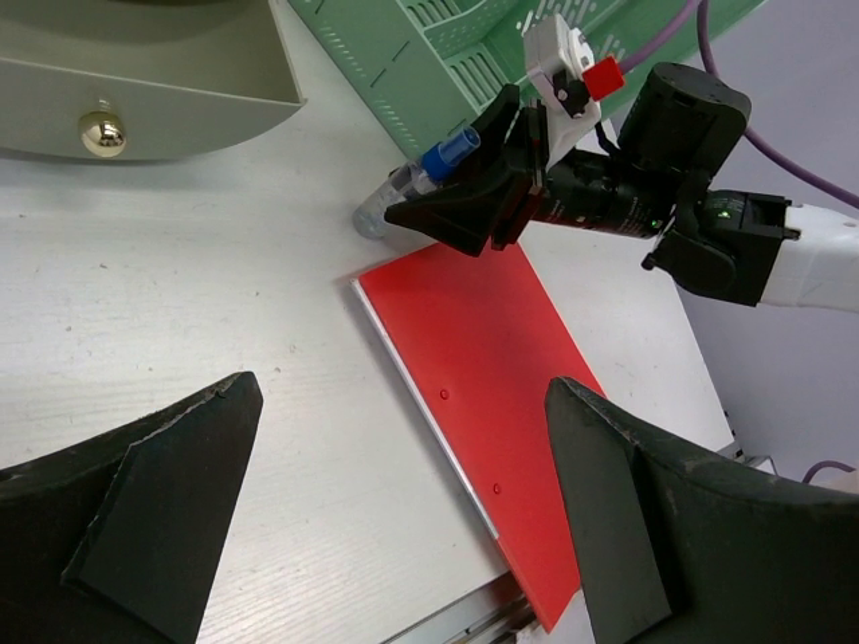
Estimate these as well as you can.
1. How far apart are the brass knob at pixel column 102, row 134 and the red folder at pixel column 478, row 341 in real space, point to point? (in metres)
0.317 metres
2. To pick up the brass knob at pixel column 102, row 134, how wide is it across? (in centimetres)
2.1 centimetres
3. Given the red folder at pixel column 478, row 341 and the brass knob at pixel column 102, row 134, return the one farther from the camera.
The red folder
